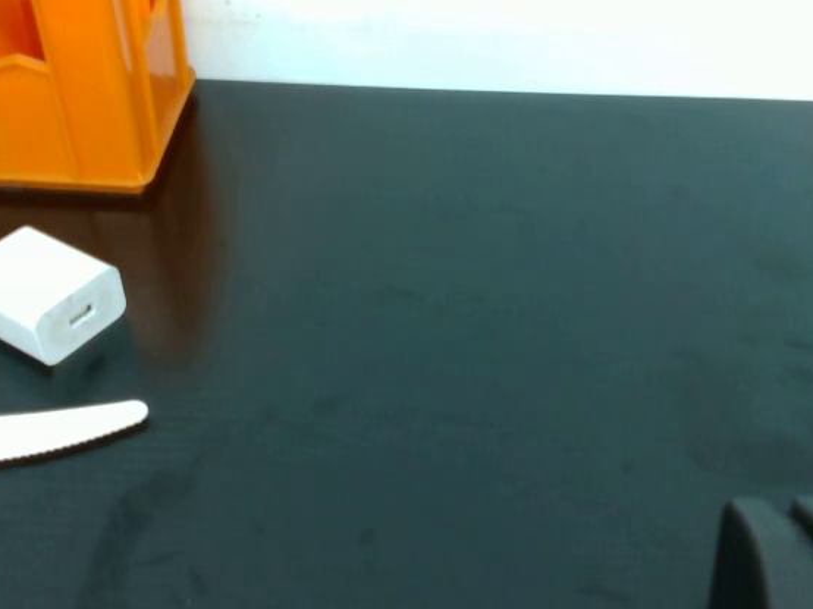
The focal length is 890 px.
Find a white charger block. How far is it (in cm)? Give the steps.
Location: (38, 294)
Endpoints: (13, 347), (65, 243)
Size in pixels = √((65 − 13)² + (347 − 243)²) = 116 px
Actual size ≈ 5.0 cm
Depth = focal length × actual size ÷ size in pixels = 890 × 5.0 ÷ 116 = 38.4 cm
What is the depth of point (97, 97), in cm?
45.7
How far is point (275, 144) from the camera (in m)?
0.53
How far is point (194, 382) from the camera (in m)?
0.39
